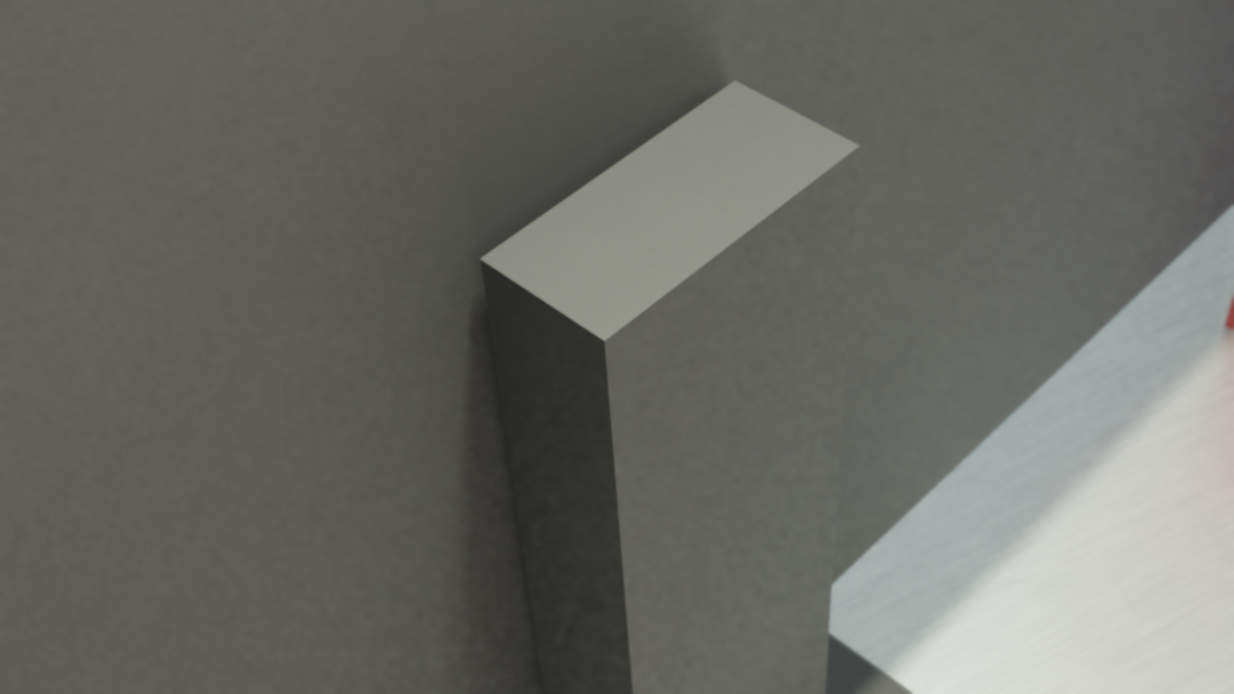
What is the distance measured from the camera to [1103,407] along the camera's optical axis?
59.3 centimetres

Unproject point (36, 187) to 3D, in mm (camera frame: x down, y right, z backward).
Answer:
(-17, -63, -186)

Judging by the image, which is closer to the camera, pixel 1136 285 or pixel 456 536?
pixel 456 536

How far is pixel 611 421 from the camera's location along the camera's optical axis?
24.6cm

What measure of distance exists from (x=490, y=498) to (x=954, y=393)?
0.16 metres

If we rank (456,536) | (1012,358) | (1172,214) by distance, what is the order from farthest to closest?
(1172,214) → (1012,358) → (456,536)

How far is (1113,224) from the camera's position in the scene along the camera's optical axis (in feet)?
1.43

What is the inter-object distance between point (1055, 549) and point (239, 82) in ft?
1.34

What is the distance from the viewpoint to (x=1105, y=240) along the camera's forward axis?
0.44 metres

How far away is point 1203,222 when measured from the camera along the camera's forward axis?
487 millimetres

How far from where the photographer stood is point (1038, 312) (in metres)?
0.43

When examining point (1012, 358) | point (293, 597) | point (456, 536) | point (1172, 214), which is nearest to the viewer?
point (293, 597)

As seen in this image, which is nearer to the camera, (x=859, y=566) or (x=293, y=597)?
(x=293, y=597)

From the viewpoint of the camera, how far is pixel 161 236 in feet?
0.66

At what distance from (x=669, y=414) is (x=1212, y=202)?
282mm

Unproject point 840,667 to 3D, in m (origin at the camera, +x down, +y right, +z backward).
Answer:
(0.095, 0.066, -0.513)

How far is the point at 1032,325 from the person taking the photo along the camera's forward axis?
1.402 feet

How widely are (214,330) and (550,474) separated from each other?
0.232 feet

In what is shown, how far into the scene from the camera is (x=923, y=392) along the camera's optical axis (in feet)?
1.30

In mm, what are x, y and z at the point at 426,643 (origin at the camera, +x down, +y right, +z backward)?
(50, -32, -290)

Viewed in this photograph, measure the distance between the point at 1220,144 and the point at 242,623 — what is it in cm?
32.0

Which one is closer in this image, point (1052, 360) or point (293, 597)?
point (293, 597)

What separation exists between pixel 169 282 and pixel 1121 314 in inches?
18.87
